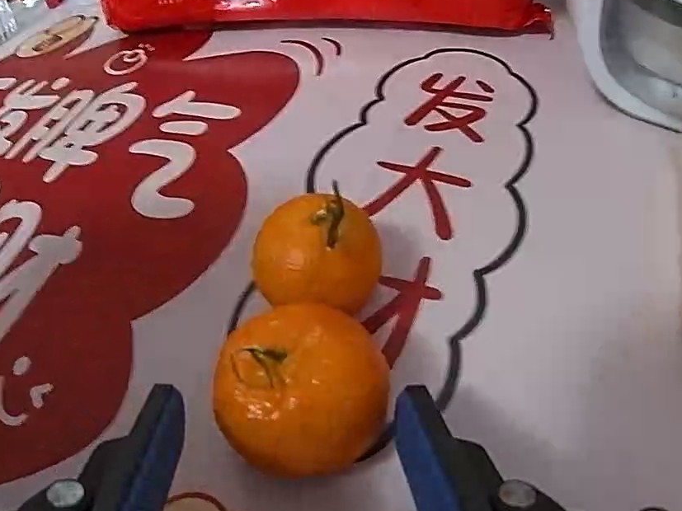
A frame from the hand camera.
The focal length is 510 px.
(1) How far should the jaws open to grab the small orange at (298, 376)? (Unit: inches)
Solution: Side to side, the width of the small orange at (298, 376) is about 1.7 in.
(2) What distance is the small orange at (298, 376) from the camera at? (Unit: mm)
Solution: From the lens, the small orange at (298, 376) is about 110 mm away.
